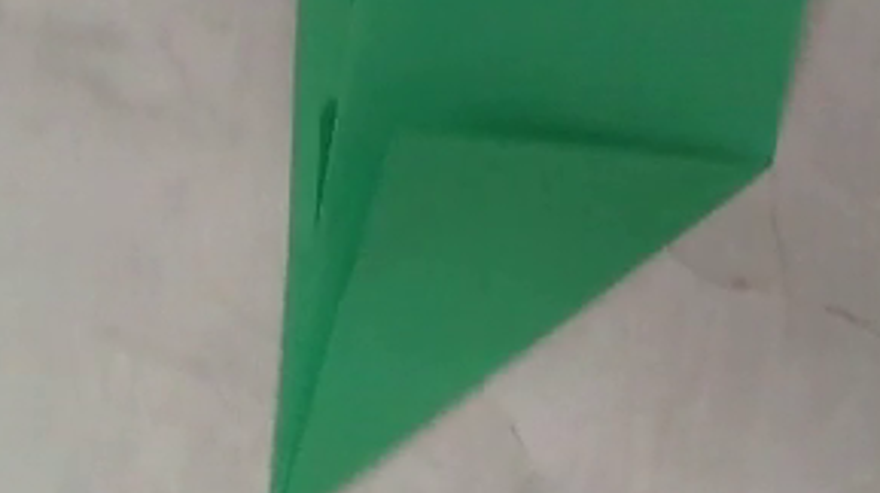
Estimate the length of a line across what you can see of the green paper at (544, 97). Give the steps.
Physical size ≈ 10.5 cm
Edges: (300, 40), (771, 151)
Size in the image = √((771 - 300)² + (151 - 40)²) = 484 px
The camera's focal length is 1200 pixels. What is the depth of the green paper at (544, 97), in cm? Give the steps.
Distance from the camera = focal length × physical size / size in the image = 1200 × 10.5 / 484 = 26.0 cm
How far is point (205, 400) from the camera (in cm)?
25.5
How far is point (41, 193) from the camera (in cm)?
26.2
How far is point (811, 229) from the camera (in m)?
0.259
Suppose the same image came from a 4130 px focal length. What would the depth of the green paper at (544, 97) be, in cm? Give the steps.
Distance from the camera = focal length × physical size / size in the image = 4130 × 10.5 / 484 = 89.6 cm
